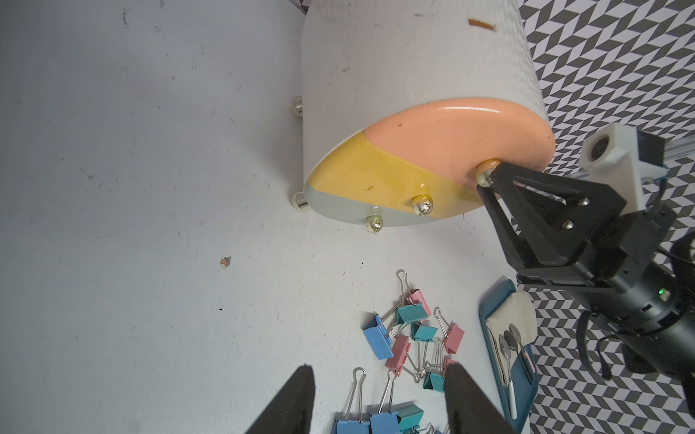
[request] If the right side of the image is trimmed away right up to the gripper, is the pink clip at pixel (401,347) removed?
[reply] yes
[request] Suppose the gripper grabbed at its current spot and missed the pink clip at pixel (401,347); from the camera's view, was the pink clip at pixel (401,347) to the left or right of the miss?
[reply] right
